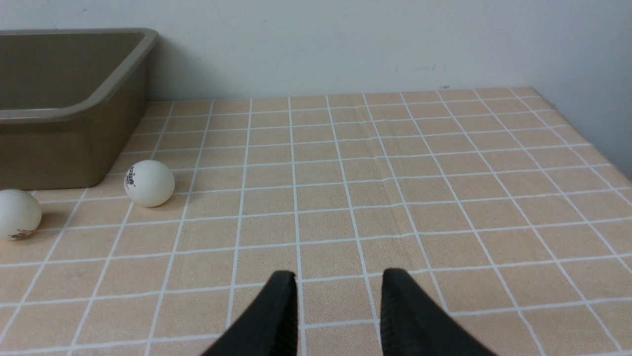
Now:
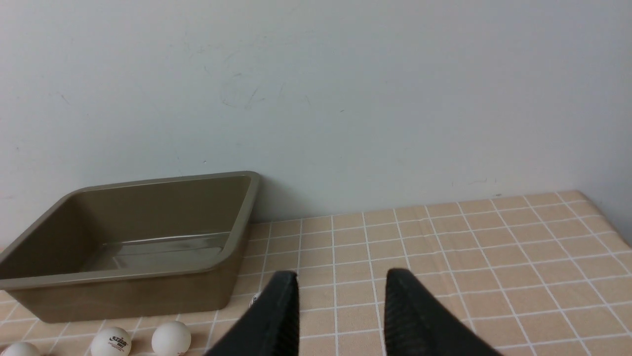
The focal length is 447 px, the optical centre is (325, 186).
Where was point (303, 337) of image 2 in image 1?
[195, 220]
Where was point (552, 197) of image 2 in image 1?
[504, 92]
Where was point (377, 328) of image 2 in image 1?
[292, 211]
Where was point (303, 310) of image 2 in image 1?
[201, 191]
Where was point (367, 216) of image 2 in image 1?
[294, 101]
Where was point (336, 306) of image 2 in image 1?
[244, 188]
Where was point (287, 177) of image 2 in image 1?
[195, 41]
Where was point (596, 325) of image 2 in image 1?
[550, 213]
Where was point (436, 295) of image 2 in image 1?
[368, 180]
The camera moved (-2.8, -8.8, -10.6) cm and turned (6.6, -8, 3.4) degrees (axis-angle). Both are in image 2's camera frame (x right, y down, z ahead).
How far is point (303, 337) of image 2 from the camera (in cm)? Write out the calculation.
Match in image 1: (195, 220)
Lens distortion: small
Corrected for the turn = (195, 220) rotated by (-6.6, 8, -3.4) degrees = (263, 276)
Parallax in y = 276 - 337 = -61 px
Pixels from centre = 276 - 186 = 90 px
Depth = (focal length * move down - pixels from centre * move ahead) / parallax = (447 * (-8.8) - 90 * (-10.6)) / (-61) = (-3933.6 - (-954)) / (-61) = -2979.6 / (-61) = 48.8 cm
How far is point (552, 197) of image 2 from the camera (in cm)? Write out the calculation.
Match in image 1: (504, 92)
Lens distortion: small
Corrected for the turn = (504, 92) rotated by (-6.6, 8, -3.4) degrees = (572, 127)
Parallax in y = 127 - 197 = -70 px
Pixels from centre = 127 - 186 = -59 px
Depth = (focal length * move down - pixels from centre * move ahead) / parallax = (447 * (-8.8) - (-59) * (-10.6)) / (-70) = (-3933.6 - 625.4) / (-70) = -4559 / (-70) = 65.1 cm
